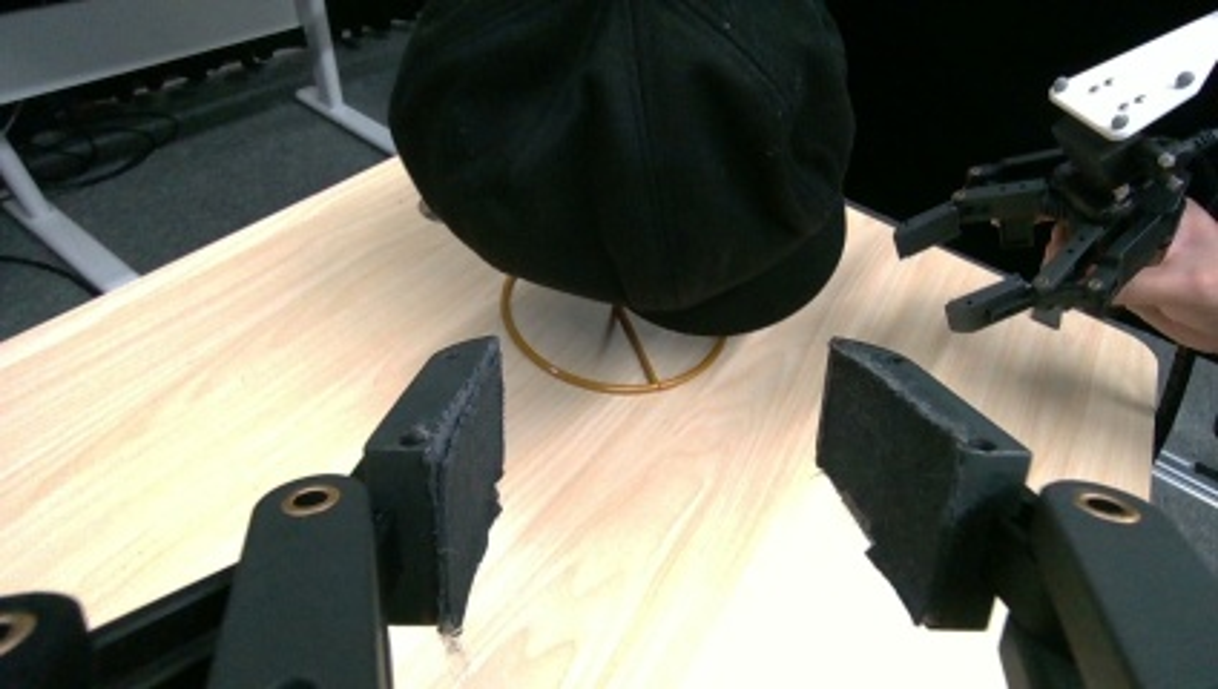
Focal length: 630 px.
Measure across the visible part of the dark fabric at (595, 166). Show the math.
Real size ≈ 20.5 cm
Endpoints: (406, 166), (845, 166)
Apparent size = 845 - 406 = 439 px
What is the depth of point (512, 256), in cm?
28.2
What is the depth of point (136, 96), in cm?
174.0
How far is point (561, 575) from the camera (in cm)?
31.1
